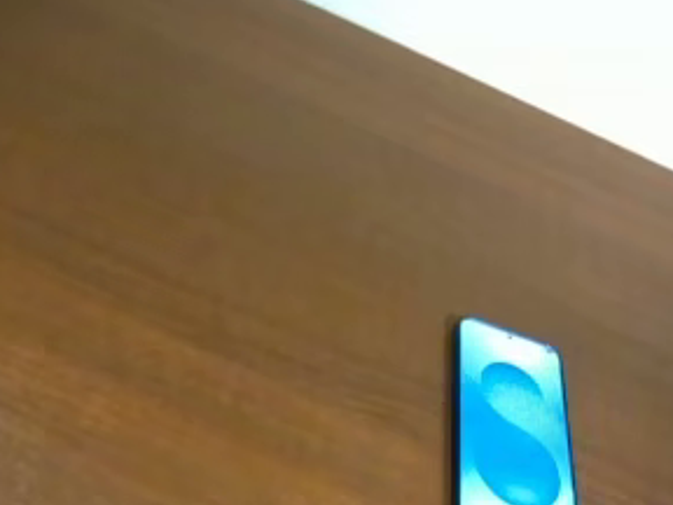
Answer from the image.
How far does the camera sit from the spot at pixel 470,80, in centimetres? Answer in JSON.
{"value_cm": 75.5}

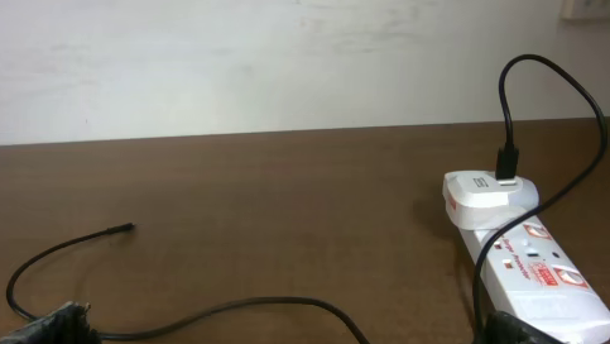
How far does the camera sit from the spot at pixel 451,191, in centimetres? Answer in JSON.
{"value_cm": 36.0}

